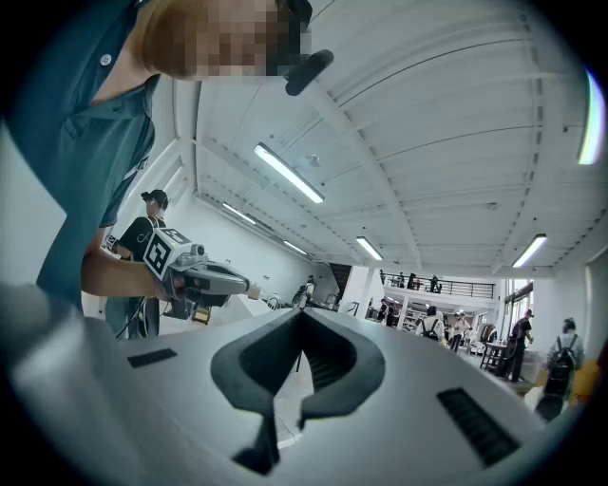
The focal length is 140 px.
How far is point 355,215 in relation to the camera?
262.9 centimetres

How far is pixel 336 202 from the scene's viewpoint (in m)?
2.47

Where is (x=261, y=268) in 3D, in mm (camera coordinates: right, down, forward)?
(-1618, 1059, 5359)

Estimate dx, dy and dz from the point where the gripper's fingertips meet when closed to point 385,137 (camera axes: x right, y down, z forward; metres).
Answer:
(0.802, -1.066, 1.005)

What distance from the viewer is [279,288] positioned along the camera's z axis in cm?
572.4

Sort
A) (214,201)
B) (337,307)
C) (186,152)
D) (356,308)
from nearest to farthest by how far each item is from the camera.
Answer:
1. (186,152)
2. (214,201)
3. (356,308)
4. (337,307)

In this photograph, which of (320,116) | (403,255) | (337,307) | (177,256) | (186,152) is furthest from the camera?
(337,307)

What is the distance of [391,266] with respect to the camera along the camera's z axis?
3918mm

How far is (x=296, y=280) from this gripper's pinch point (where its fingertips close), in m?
6.11

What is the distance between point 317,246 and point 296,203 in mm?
2629

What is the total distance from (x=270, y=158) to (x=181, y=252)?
172.2cm

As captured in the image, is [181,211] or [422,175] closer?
[422,175]

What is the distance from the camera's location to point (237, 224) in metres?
4.82

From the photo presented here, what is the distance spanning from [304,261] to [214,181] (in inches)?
173.44

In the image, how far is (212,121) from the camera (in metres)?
1.51

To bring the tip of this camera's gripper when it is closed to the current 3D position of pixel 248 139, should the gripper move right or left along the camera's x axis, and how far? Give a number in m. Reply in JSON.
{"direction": "left", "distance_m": 0.784}

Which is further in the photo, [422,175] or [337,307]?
[337,307]

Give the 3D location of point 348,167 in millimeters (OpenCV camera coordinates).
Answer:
(564, -932, 1666)

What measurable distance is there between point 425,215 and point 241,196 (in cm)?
409.9

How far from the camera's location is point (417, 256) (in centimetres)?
278.2

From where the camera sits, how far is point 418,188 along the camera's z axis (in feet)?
4.80

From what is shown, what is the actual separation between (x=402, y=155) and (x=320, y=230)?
2.48 m

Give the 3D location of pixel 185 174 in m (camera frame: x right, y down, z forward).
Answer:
(-2.580, -1.459, 2.452)

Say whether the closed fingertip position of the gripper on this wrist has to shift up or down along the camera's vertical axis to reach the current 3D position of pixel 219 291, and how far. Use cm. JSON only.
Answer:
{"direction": "down", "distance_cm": 3.4}

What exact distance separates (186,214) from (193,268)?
535.8 centimetres

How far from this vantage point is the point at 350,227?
313.8 cm

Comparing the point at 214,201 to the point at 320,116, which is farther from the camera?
the point at 214,201
